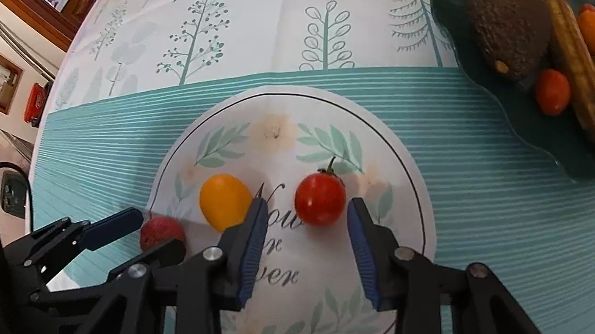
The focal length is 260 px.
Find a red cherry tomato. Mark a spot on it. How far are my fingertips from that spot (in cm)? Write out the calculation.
Where the fingertips would meet: pixel (309, 208), depth ≈ 12.9 cm
Red cherry tomato: pixel (319, 199), depth ≈ 12.7 cm
Forward = object depth − fingertip depth = 12.7 − 12.9 = -0.2 cm
Right of the fingertips ≈ 0.5 cm
Down from the fingertips ≈ -0.5 cm
Straight-line distance = √(forward² + right² + down²) = √((-0.2)² + 0.5² + (-0.5)²) = 0.7 cm
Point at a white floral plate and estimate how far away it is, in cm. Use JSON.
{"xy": [408, 184], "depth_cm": 13.8}
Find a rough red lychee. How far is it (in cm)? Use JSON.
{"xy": [162, 233], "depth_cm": 14.1}
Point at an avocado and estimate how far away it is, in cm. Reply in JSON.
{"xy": [509, 26], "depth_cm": 10.2}
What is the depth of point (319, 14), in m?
0.194
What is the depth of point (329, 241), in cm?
13.9
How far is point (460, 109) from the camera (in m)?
0.143
